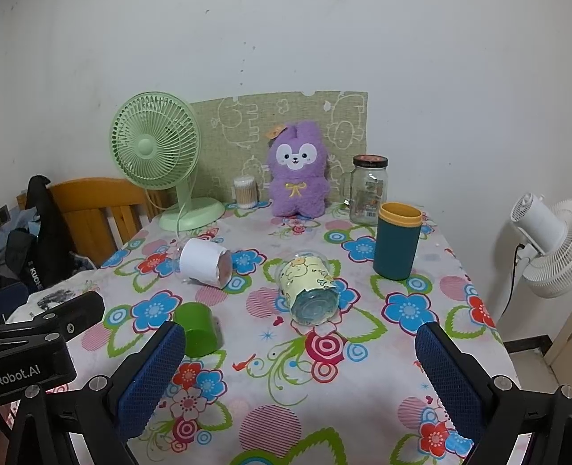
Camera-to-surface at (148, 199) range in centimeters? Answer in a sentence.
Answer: From the viewpoint of this photo, the surface at (148, 199) is 74 centimeters away.
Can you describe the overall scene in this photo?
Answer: A table with a colourful floral cover stands against a plain pale wall, with several cup-like and cylindrical items spread over it. A green fan, a purple plush toy and a glass jar with a dark lid are near the back. A wooden chair is on the left, and a white fan is on the right.
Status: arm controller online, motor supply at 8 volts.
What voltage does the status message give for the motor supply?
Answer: The motor supply is at 8 volts.
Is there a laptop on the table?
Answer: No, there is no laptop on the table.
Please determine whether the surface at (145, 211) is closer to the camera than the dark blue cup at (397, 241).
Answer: No.
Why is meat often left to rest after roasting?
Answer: Resting helps the meat keep its juices when it is cut.
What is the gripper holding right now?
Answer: Nothing
